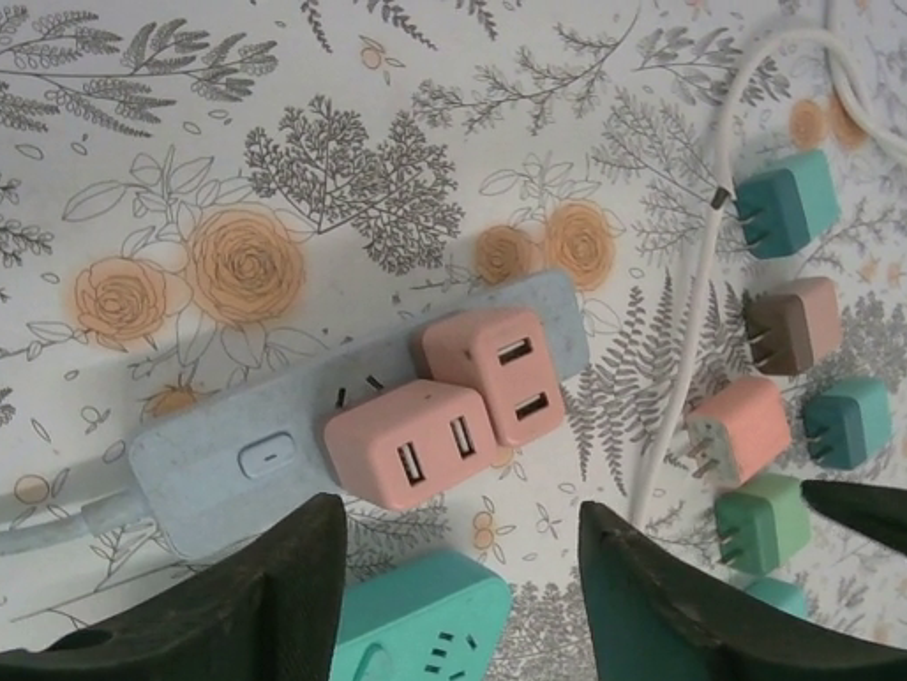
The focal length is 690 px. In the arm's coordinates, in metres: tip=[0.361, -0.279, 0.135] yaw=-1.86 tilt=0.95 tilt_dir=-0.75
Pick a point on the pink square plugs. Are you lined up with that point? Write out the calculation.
Pink square plugs: pixel (461, 411)
Where the gripper would land if it went straight down: (361, 483)
Offset right in the picture ~ 0.028 m
Offset up in the picture ~ 0.020 m
Picture right, in the arm's axes = (cos(yaw), sin(yaw)) = (cos(-1.86), sin(-1.86)) = (-0.285, -0.958)
Picture up, in the arm's axes = (-sin(yaw), cos(yaw)) = (0.958, -0.285)
Move = offset right * picture right + offset up * picture up = 0.028 * (-0.285, -0.958) + 0.020 * (0.958, -0.285) = (0.011, -0.033) m
Target = tip + move = (0.361, -0.279) + (0.011, -0.033) = (0.372, -0.312) m
Distance to move = sqrt(0.011**2 + (-0.033)**2) = 0.035 m
Lined up (within 0.02 m)? 0.035 >= 0.02, so no
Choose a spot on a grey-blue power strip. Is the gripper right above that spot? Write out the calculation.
Grey-blue power strip: pixel (233, 473)
Where the gripper would land if it went straight down: (361, 483)
Offset right in the picture ~ -0.026 m
Offset up in the picture ~ 0.000 m
Picture right, in the arm's axes = (cos(yaw), sin(yaw)) = (cos(-1.86), sin(-1.86)) = (-0.285, -0.958)
Picture up, in the arm's axes = (-sin(yaw), cos(yaw)) = (0.958, -0.285)
Move = offset right * picture right + offset up * picture up = -0.026 * (-0.285, -0.958) + 0.000 * (0.958, -0.285) = (0.007, 0.025) m
Target = tip + move = (0.361, -0.279) + (0.007, 0.025) = (0.368, -0.254) m
Distance to move = sqrt(0.007**2 + 0.025**2) = 0.026 m
Lined up (within 0.02 m)? 0.026 >= 0.02, so no
